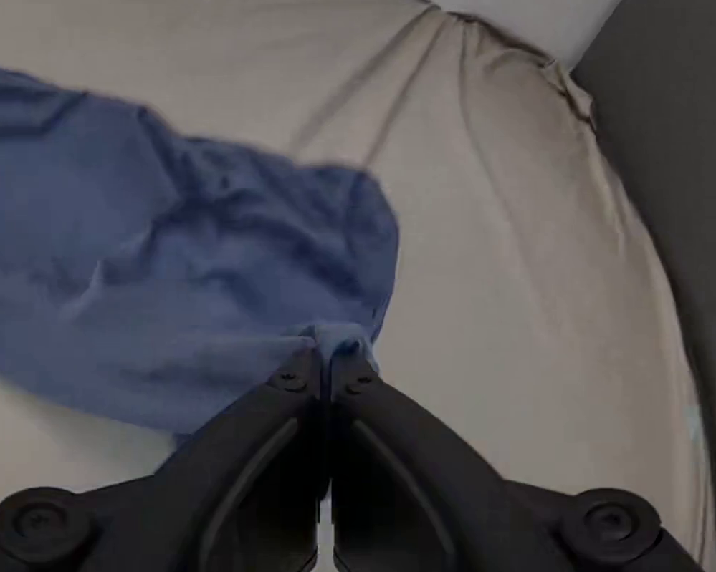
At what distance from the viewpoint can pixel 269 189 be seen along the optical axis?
32.2cm

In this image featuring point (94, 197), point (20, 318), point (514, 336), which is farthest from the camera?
point (514, 336)

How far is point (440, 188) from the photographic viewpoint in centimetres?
44.1

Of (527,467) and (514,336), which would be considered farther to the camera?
(514,336)

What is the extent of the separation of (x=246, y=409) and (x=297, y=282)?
0.214 m

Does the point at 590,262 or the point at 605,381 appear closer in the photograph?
the point at 605,381

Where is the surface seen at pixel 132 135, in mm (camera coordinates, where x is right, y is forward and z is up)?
(-190, 289, 119)

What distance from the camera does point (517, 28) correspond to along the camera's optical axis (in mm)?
842

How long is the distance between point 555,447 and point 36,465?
403 millimetres

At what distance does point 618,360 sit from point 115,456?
1.653 ft

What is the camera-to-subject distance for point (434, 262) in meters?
0.386

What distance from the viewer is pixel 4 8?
301 mm

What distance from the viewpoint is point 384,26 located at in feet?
2.006

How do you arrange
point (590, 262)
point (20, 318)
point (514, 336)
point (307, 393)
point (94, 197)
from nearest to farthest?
point (307, 393)
point (20, 318)
point (94, 197)
point (514, 336)
point (590, 262)

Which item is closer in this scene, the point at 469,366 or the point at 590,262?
the point at 469,366

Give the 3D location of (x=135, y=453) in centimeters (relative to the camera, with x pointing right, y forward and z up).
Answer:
(-12.6, 20.9, -10.6)

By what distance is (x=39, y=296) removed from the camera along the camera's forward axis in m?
0.210

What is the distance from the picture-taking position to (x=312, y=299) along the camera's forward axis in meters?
0.297

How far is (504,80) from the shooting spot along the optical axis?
69.6 centimetres

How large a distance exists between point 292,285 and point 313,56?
35.8 centimetres

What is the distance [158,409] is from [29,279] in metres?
0.124

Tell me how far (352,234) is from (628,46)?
2.782 feet

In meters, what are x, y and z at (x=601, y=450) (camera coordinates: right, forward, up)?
(0.248, 0.362, -0.183)
